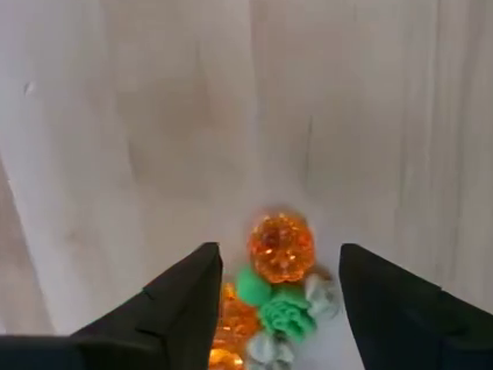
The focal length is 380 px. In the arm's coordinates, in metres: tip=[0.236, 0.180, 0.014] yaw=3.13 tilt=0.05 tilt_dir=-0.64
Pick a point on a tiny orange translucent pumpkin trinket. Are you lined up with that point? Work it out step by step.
Tiny orange translucent pumpkin trinket: at (280, 239)
Where the gripper would land: (282, 228)
Gap right in the picture: about -0.001 m
Gap up in the picture: about -0.004 m
Picture right, in the arm's axes = (cos(yaw), sin(yaw)) = (cos(3.13), sin(3.13)) = (-1.000, 0.012)
Picture up, in the arm's axes = (-sin(yaw), cos(yaw)) = (-0.012, -1.000)
Move = gap right * picture right + gap up * picture up = -0.001 * (-1.000, 0.012) + (-0.004) * (-0.012, -1.000) = (0.001, 0.004) m
New position = tip + move = (0.236, 0.180) + (0.001, 0.004) = (0.237, 0.184) m
Distance to move = sqrt(0.001^2 + 0.004^2) = 0.004 m
Lined up (within 0.02 m)? 0.004 < 0.02, so yes
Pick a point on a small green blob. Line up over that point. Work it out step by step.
Small green blob: at (252, 287)
Where the gripper would land: (282, 228)
Gap right in the picture: about -0.011 m
Gap up in the picture: about -0.022 m
Picture right, in the arm's axes = (cos(yaw), sin(yaw)) = (cos(3.13), sin(3.13)) = (-1.000, 0.012)
Picture up, in the arm's axes = (-sin(yaw), cos(yaw)) = (-0.012, -1.000)
Move = gap right * picture right + gap up * picture up = -0.011 * (-1.000, 0.012) + (-0.022) * (-0.012, -1.000) = (0.011, 0.022) m
New position = tip + move = (0.236, 0.180) + (0.011, 0.022) = (0.247, 0.202) m
Distance to move = sqrt(0.011^2 + 0.022^2) = 0.025 m
Already lined up (within 0.02 m)? 0.025 >= 0.02, so no
